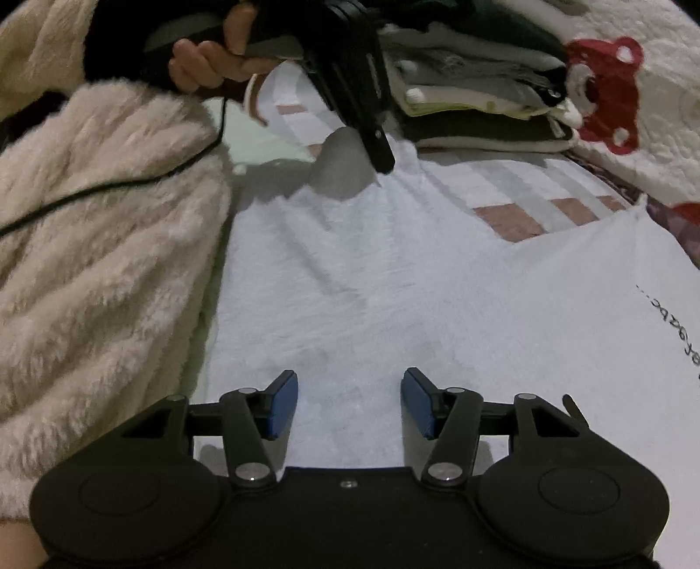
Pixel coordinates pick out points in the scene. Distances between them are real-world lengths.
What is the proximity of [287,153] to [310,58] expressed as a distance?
0.721 ft

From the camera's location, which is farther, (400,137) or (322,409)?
(400,137)

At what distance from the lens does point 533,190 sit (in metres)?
0.401

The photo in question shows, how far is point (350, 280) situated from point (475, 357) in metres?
0.109

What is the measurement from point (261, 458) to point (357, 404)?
0.129 metres

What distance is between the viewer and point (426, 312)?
233mm

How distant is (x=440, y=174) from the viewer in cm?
38.7

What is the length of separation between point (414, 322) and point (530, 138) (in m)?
0.417

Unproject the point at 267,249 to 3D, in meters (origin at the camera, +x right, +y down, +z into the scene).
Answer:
(-0.066, -0.044, 0.258)

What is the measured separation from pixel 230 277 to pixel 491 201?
0.313 meters

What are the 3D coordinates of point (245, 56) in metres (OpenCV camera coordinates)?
(-0.071, -0.170, 0.167)

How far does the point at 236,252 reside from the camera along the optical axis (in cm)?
25.2

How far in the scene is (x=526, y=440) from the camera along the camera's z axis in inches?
2.44

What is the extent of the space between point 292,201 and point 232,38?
17.0 centimetres

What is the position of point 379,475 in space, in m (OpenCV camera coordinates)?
(0.006, 0.034, 0.056)

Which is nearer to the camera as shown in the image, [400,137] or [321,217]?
[321,217]

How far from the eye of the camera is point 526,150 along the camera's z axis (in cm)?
43.4

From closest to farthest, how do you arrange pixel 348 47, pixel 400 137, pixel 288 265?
1. pixel 348 47
2. pixel 288 265
3. pixel 400 137

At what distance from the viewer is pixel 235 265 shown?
24.3cm

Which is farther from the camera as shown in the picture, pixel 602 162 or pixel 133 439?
pixel 602 162

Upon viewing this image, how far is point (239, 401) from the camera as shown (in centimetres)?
8.8

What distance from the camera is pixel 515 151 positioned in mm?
433

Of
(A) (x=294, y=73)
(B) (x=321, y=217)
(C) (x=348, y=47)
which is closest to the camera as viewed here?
(C) (x=348, y=47)
